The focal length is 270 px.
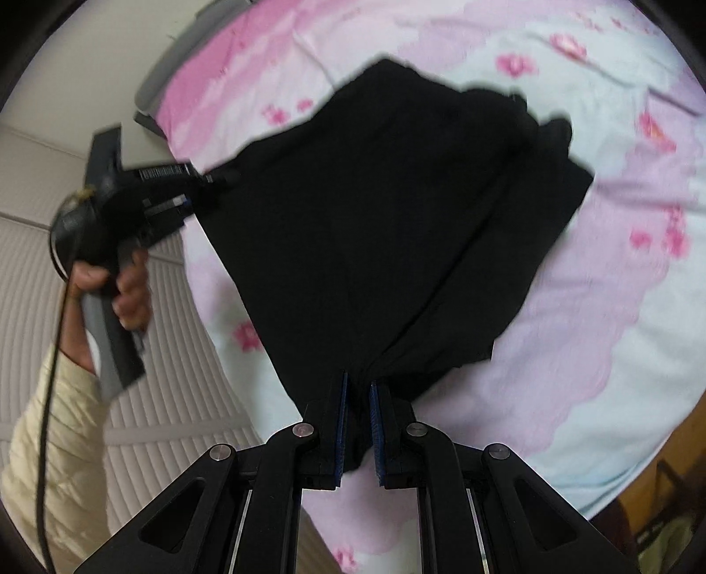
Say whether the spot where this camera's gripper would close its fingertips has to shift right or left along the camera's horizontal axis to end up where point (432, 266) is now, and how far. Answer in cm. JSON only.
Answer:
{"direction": "right", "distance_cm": 4.4}

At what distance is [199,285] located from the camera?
408mm

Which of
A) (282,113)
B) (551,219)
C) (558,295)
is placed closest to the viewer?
(551,219)

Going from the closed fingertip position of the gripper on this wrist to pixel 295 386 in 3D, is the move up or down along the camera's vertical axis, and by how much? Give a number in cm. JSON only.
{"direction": "down", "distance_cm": 2.4}

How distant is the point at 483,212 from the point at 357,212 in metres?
0.09

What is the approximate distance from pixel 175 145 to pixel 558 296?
3.732 ft

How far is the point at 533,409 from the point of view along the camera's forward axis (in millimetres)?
190

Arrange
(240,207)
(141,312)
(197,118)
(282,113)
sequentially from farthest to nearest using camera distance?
(197,118)
(282,113)
(240,207)
(141,312)

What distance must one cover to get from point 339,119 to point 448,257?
0.595 feet

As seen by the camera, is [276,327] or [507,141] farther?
[276,327]

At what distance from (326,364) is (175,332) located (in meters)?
1.02

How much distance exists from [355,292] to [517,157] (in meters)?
0.15

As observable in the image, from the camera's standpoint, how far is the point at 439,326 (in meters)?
0.14

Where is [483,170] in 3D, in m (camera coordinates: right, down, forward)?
(0.082, -0.085, 0.147)

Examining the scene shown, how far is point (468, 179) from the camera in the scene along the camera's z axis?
6.00 inches

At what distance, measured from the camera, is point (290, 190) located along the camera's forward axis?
237 mm

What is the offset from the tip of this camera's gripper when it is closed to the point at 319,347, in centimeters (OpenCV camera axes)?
(-2.6, -0.6, 5.5)

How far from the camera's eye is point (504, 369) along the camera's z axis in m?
0.21

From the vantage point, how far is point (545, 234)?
0.444 ft

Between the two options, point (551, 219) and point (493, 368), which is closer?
point (551, 219)

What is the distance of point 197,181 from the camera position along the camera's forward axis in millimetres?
189

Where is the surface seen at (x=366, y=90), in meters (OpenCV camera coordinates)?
(0.010, -0.207, 0.206)

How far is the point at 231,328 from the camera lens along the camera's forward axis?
14.42 inches

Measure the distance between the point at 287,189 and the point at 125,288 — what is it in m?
0.17

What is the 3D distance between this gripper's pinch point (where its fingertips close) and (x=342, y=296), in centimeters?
7.0

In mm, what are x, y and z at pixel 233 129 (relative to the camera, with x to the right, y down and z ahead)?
(-268, -382, 467)

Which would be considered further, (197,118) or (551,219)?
(197,118)
